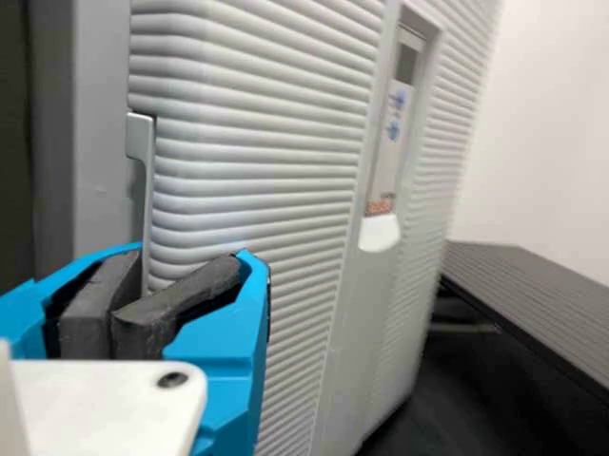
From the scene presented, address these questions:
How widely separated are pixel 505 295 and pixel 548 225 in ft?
1.147

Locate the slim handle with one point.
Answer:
(143, 139)

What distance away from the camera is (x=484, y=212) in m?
0.698

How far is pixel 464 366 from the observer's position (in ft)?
1.809

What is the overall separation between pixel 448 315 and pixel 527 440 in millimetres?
250

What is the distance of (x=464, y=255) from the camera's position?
0.581m

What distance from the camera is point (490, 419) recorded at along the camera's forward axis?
0.463 metres

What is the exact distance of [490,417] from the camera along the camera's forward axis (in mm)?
466

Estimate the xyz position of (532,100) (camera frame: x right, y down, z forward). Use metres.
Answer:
(0.361, -0.196, 0.675)

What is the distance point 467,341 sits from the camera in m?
0.608

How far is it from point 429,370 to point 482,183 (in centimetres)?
32.0

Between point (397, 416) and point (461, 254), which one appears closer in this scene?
point (397, 416)

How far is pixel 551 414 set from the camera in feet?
1.577

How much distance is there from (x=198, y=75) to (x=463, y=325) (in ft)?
2.055

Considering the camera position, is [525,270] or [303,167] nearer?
[303,167]

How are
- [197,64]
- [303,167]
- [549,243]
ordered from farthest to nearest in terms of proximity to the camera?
[549,243] > [303,167] > [197,64]

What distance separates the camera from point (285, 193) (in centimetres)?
16.4

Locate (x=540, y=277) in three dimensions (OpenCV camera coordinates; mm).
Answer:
(297, 66, 534)
